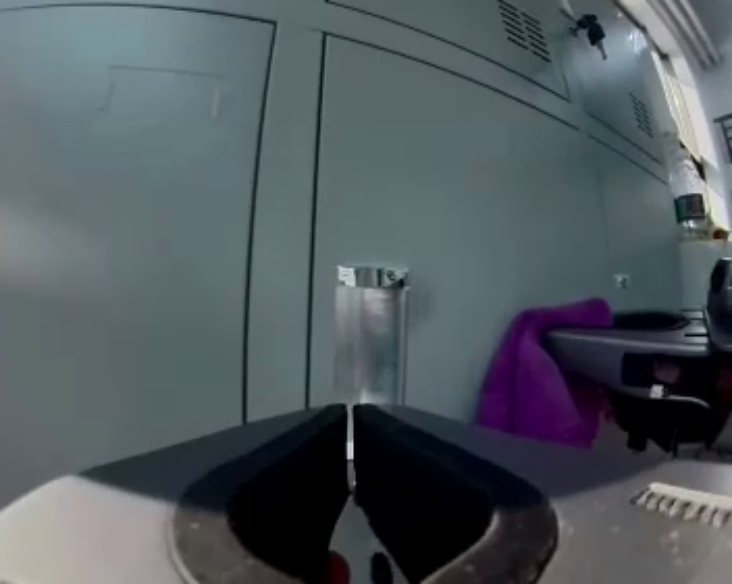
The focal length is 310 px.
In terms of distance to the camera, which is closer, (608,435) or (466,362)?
(466,362)

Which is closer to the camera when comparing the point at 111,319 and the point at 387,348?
the point at 111,319

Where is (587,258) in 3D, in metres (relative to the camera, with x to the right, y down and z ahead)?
(0.203, -0.026, 0.257)

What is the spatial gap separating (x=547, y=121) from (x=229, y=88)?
26.6 cm

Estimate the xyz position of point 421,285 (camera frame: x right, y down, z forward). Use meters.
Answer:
(0.032, -0.003, 0.183)

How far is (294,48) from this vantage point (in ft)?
0.488

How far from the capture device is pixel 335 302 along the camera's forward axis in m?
0.162

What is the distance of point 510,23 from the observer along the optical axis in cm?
23.0

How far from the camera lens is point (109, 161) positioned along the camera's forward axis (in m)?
0.114

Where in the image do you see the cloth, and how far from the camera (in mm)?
(554, 377), 179 mm

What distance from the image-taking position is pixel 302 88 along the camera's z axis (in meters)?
0.152

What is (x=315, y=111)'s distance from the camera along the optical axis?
0.155m

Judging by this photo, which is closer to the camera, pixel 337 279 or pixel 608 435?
pixel 337 279

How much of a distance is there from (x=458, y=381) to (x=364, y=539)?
11.4 centimetres

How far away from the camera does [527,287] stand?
22.1cm

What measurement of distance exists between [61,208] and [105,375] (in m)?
0.081

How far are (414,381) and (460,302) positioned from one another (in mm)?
56

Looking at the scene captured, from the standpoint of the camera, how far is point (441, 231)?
0.620 feet
